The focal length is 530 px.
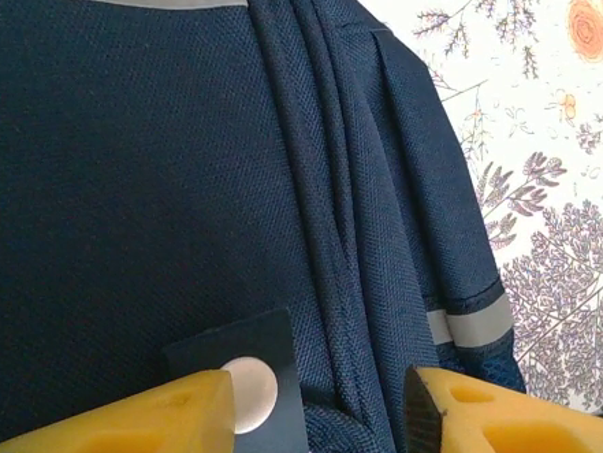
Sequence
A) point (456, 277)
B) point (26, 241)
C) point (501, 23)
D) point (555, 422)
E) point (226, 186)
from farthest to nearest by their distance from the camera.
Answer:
point (501, 23)
point (456, 277)
point (226, 186)
point (26, 241)
point (555, 422)

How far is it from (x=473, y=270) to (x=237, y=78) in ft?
0.327

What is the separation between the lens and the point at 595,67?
287 mm

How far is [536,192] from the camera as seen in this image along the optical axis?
0.252 metres

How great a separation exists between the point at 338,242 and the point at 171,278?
0.050 metres

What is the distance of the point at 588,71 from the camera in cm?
28.4

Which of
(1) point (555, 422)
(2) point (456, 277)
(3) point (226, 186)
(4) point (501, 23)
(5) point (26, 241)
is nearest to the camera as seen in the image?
(1) point (555, 422)

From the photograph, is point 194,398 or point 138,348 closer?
point 194,398

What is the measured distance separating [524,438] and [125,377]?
0.234ft

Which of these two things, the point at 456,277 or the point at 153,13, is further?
the point at 456,277

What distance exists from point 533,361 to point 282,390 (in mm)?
175

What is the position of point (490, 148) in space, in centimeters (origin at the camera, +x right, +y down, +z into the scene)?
(8.6, -3.5, 23.8)

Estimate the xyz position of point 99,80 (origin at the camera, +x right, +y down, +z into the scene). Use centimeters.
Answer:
(-4.4, -3.2, 11.6)

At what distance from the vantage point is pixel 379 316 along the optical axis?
0.490 ft

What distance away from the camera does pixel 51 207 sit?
103mm

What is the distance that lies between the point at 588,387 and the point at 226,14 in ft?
0.791

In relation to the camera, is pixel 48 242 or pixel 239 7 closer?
pixel 48 242

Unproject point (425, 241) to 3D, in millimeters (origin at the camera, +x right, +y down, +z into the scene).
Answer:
(41, 5, 177)

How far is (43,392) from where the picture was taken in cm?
9.6

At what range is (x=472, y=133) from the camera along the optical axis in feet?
0.764

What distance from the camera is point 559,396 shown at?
24.8 cm

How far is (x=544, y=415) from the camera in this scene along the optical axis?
0.072 metres

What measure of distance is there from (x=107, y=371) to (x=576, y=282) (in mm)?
235
